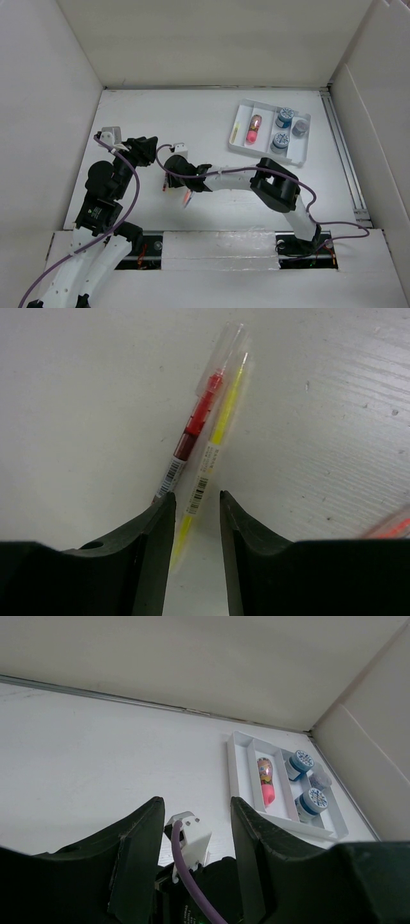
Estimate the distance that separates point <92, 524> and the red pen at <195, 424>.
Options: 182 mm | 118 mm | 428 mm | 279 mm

118 mm

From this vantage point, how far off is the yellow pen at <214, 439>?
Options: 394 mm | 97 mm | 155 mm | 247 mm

155 mm

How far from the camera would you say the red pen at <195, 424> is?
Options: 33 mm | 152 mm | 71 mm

152 mm

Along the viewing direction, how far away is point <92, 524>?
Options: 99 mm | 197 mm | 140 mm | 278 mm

197 mm

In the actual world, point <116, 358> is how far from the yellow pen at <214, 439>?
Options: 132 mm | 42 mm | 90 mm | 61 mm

90 mm

